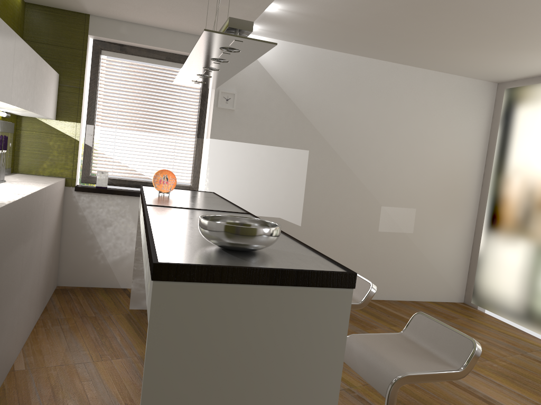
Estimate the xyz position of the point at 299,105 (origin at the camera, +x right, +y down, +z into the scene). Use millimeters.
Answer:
(309, -1042, 5036)

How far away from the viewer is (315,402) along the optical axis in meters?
1.57

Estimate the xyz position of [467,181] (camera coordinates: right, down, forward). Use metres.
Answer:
(2.41, -0.26, 5.74)

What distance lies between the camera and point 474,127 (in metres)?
5.68

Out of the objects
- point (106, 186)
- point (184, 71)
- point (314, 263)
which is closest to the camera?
point (314, 263)

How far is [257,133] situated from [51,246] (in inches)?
89.1

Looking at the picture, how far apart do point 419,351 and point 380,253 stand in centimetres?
358

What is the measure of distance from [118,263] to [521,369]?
3851mm

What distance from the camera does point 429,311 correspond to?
5349 millimetres

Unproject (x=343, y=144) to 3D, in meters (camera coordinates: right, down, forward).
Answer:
(0.82, -0.65, 5.23)

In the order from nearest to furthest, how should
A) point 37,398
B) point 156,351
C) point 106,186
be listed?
point 156,351 < point 37,398 < point 106,186

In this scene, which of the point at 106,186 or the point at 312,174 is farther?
the point at 312,174

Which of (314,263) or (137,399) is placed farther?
(137,399)

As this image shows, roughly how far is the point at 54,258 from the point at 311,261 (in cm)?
339

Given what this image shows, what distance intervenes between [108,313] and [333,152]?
284 centimetres

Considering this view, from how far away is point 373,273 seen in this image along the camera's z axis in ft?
18.1

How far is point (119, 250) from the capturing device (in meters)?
4.80

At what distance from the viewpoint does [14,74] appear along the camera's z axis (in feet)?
9.44

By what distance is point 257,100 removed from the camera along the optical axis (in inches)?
193

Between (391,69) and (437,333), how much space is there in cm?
390

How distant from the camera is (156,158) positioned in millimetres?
4986

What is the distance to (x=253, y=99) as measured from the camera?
16.1 ft

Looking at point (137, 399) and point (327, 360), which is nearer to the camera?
point (327, 360)
